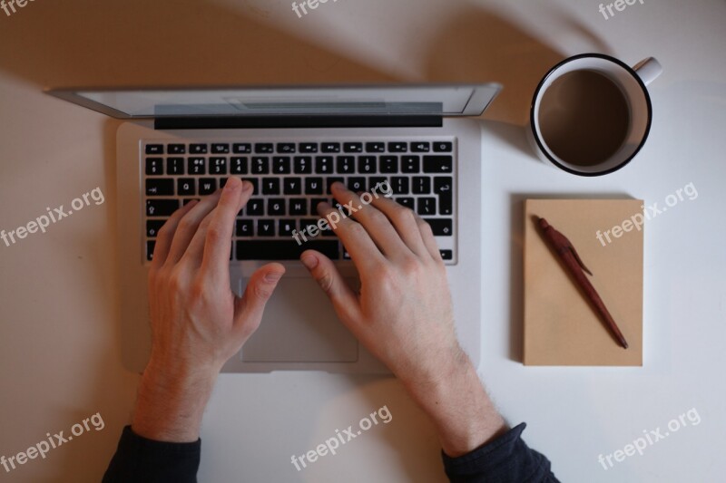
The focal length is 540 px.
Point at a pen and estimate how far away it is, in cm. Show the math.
Pixel: (579, 274)
Edges: (538, 217), (627, 347)
Span in the image = sqrt((627 - 538)**2 + (347 - 217)**2) = 158 px
Actual span ~ 13.9 cm
Distance = focal length * actual span / span in the image = 540 * 13.9 / 158 = 47.5 cm
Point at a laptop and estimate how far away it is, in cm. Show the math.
Pixel: (290, 196)
Edges: (120, 192), (479, 199)
Span in the image = sqrt((479 - 120)**2 + (199 - 192)**2) = 359 px
Actual span ~ 30.8 cm
Distance = focal length * actual span / span in the image = 540 * 30.8 / 359 = 46.3 cm
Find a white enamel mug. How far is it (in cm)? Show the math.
Pixel: (631, 95)
Edges: (540, 158), (659, 62)
Span in the image = sqrt((659 - 540)**2 + (158 - 62)**2) = 153 px
Actual span ~ 12.3 cm
Distance = focal length * actual span / span in the image = 540 * 12.3 / 153 = 43.4 cm
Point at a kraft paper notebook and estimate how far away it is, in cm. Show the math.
Pixel: (562, 295)
Edges: (578, 364), (589, 199)
Span in the image = sqrt((589 - 578)**2 + (364 - 199)**2) = 165 px
Actual span ~ 14.7 cm
Distance = focal length * actual span / span in the image = 540 * 14.7 / 165 = 48.1 cm
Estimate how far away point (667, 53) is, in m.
0.485
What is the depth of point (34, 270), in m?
0.510
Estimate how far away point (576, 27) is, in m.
0.486
